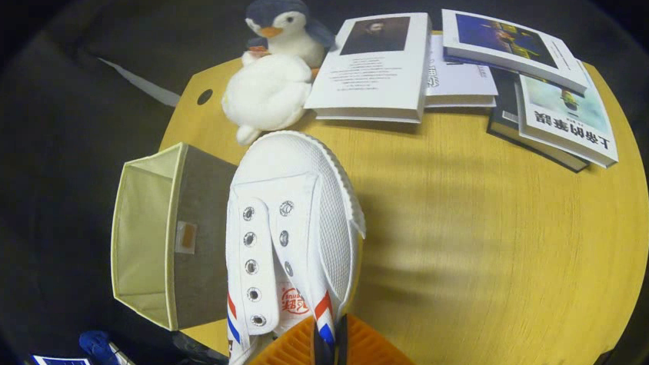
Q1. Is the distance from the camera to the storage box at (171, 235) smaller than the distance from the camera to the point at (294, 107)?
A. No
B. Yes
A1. B.

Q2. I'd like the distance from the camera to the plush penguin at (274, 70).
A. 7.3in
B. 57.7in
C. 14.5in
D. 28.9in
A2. C.

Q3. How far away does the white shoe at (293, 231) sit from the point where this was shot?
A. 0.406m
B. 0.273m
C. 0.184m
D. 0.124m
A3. D.

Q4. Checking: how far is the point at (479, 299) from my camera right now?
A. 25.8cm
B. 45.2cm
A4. A.

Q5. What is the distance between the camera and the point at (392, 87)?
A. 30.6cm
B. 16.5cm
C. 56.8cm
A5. A.

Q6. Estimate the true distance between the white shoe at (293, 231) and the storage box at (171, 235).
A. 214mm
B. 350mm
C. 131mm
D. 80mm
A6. A.

